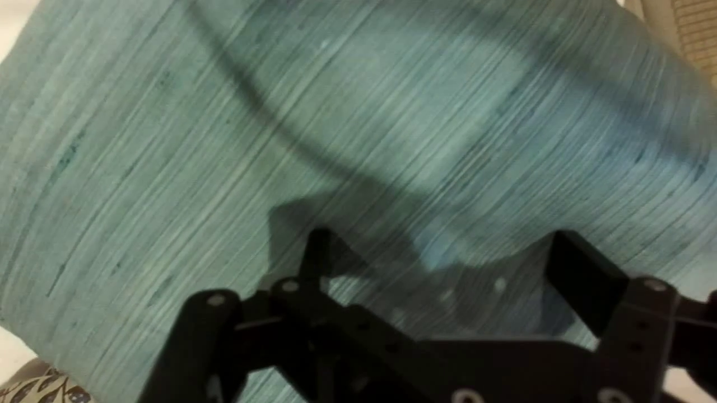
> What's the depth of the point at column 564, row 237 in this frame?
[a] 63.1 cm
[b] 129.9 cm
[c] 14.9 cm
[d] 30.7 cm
[c]
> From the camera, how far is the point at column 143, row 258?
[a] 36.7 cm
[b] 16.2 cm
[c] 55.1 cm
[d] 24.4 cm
[b]
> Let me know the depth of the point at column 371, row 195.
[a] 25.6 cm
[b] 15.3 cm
[b]
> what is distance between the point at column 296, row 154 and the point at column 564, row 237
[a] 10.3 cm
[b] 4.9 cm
[a]
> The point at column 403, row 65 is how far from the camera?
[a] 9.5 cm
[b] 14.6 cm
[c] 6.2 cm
[b]
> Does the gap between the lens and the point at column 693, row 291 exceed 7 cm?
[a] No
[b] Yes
[b]
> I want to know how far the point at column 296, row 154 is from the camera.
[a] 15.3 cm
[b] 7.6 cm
[a]
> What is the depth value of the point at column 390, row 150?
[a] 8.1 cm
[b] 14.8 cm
[b]
